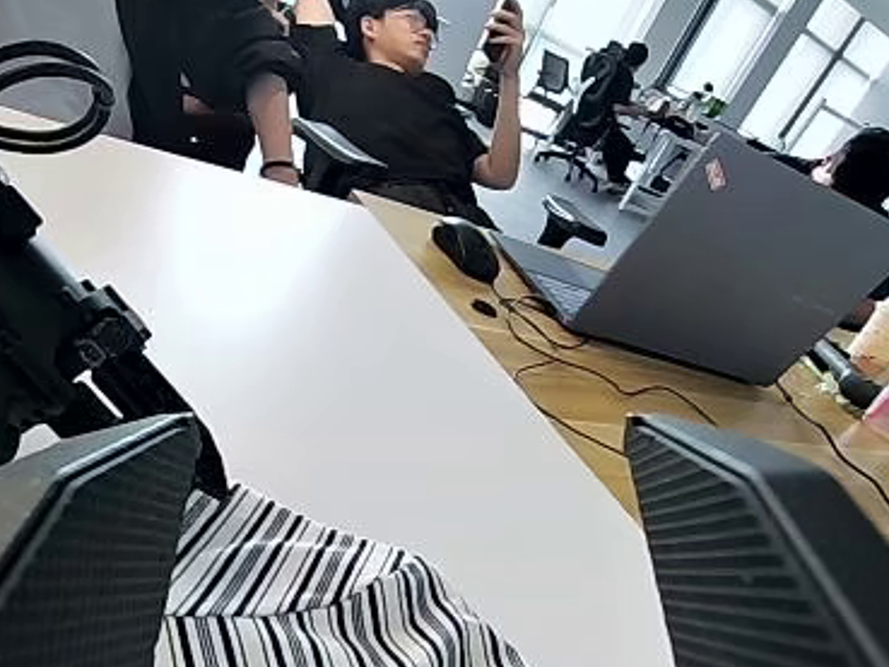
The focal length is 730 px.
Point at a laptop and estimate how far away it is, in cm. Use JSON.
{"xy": [750, 263], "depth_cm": 77.5}
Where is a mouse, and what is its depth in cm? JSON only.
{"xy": [461, 239], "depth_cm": 81.6}
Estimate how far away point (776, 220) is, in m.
0.742
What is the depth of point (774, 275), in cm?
79.5
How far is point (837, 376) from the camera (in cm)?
106.6
